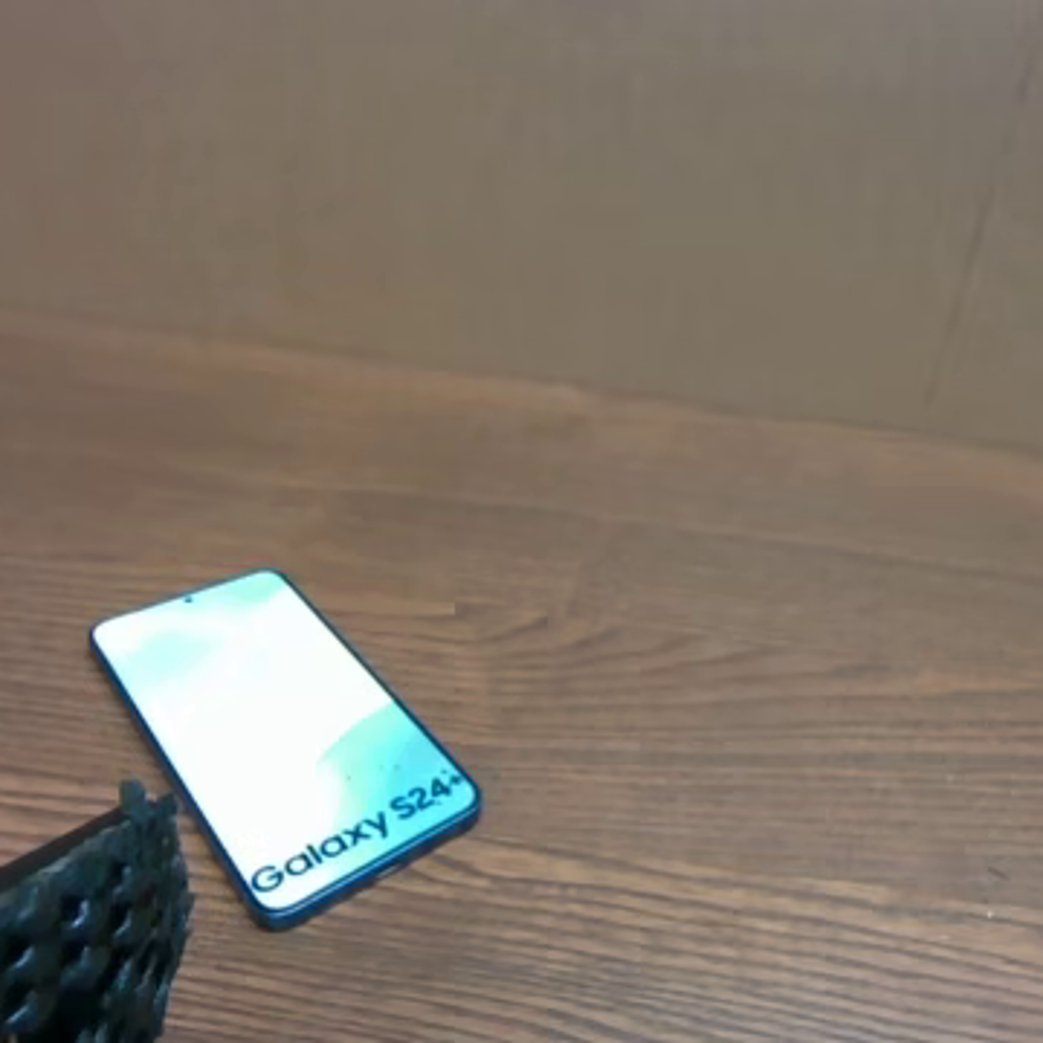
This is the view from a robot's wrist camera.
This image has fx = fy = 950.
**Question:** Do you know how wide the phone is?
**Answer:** Probably around 7.4 centimeters.

